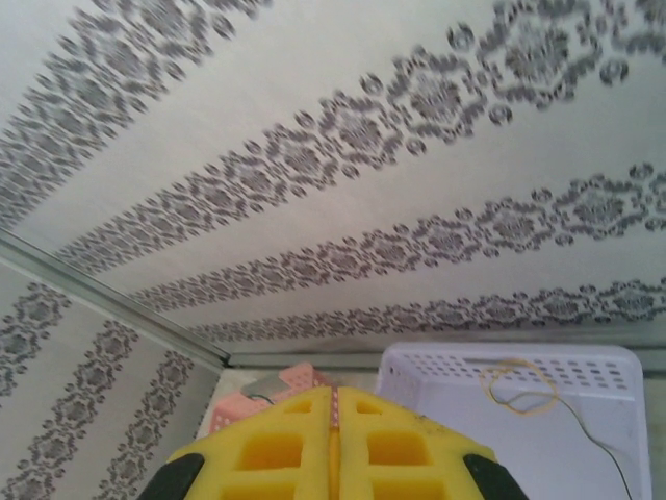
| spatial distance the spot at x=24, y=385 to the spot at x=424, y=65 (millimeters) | 745 |
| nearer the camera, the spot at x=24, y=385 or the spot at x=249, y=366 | spot at x=24, y=385 |
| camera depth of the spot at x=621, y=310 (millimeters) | 381 |
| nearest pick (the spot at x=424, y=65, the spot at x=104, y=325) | spot at x=424, y=65 |
